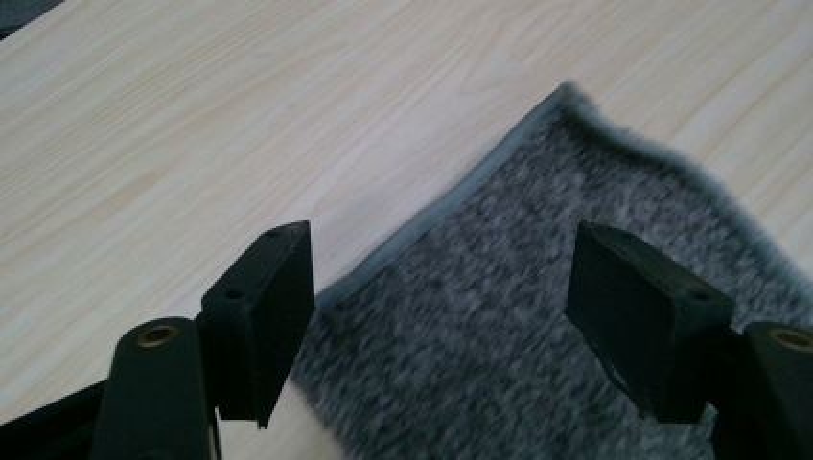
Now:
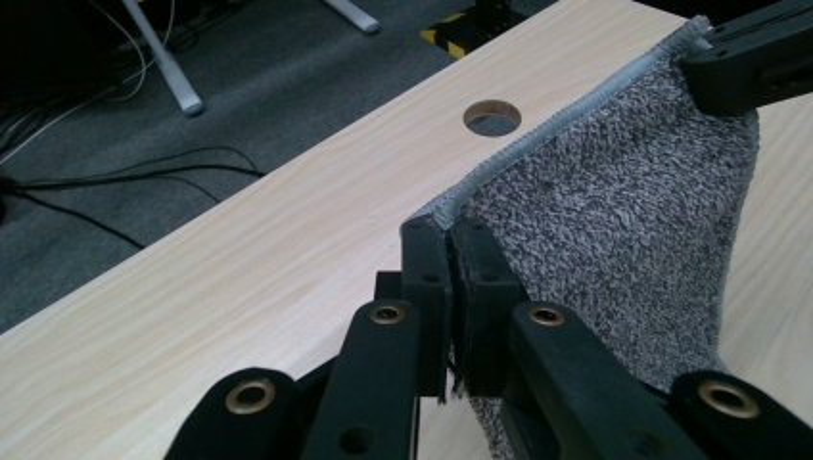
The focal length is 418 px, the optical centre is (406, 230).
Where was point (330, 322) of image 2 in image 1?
[178, 246]
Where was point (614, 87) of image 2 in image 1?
moved
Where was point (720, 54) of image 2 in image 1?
moved
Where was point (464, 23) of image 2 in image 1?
out of view
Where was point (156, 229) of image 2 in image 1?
hidden
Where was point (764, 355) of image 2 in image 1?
out of view
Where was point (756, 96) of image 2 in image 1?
moved
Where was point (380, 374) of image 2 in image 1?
on the gripper
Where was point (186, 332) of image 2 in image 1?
out of view
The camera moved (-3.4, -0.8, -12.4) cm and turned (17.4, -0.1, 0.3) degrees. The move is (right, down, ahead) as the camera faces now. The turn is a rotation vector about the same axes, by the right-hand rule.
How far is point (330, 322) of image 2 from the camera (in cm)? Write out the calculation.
Match in image 1: (178, 246)
Lens distortion: small
With the camera's turn undone = (178, 246) rotated by (-17.4, 0.1, -0.3) degrees = (165, 380)
Parallax in x = 165 − 330 = -165 px
Pixels from centre = 165 − 406 = -241 px
Depth = (focal length × move right − pixels from centre × move ahead) / parallax = (418 × (-3.4) − (-241) × (-12.4)) / (-165) = (-1421.2 − 2988.4) / (-165) = -4409.6 / (-165) = 26.7 cm
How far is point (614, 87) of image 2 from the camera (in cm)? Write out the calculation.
Match in image 1: it moved, so can't triangulate
Depth ≈ 12.1 cm
